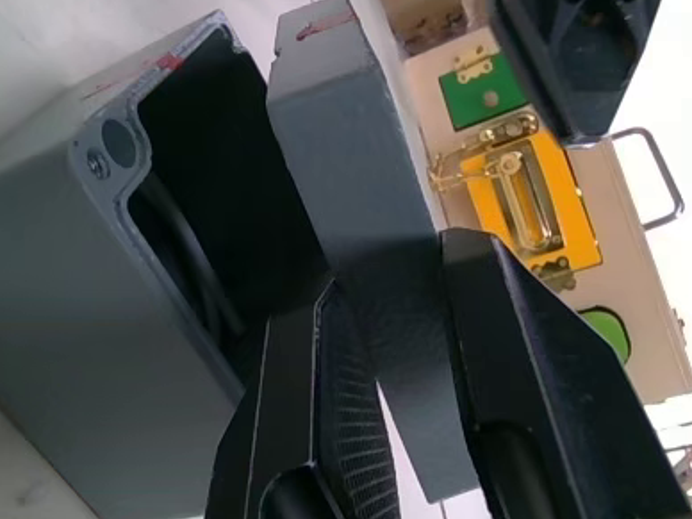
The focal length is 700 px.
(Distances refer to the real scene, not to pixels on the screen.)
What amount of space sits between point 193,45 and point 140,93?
0.95 inches

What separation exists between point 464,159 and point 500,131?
35mm

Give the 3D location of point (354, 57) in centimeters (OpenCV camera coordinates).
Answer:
(0.1, -2.6, 8.9)

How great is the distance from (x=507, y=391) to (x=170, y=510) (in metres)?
0.080

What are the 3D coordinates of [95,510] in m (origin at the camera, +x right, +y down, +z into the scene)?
(-0.044, 0.044, 0.122)

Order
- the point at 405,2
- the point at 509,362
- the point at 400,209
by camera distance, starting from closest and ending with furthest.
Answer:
1. the point at 509,362
2. the point at 400,209
3. the point at 405,2

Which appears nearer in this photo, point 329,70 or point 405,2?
point 329,70

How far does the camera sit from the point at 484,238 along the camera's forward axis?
90 mm

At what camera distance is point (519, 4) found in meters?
0.116

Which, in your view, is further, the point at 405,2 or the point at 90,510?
the point at 405,2

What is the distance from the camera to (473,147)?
0.540m

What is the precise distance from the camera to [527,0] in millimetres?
116

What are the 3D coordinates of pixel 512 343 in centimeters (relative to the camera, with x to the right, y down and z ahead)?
(1.6, 0.8, 6.6)

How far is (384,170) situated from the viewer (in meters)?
0.089

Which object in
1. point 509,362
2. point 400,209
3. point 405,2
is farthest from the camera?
point 405,2

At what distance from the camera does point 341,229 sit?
0.093m

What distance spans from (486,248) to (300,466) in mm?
37

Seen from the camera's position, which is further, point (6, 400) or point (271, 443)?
point (6, 400)

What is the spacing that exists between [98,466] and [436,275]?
6.5cm

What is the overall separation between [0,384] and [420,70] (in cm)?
51.1

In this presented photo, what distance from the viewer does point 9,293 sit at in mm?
96

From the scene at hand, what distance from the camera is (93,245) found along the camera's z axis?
94mm

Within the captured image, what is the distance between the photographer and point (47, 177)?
9.4 cm
